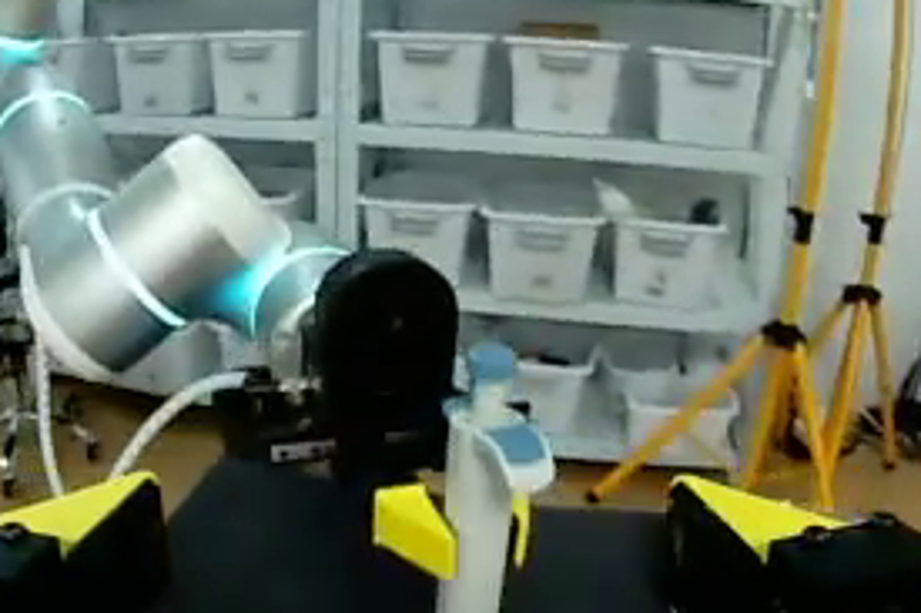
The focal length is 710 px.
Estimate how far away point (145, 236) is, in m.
0.42
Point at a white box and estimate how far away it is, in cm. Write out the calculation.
Pixel: (430, 75)
Opposite edges: (380, 78), (483, 78)
Span in pixels = 483 - 380 = 103 px
Physical span ≈ 25.4 cm
Depth = focal length × physical span / span in pixels = 710 × 25.4 / 103 = 175.1 cm
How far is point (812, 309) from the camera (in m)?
2.06
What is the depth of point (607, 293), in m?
1.82
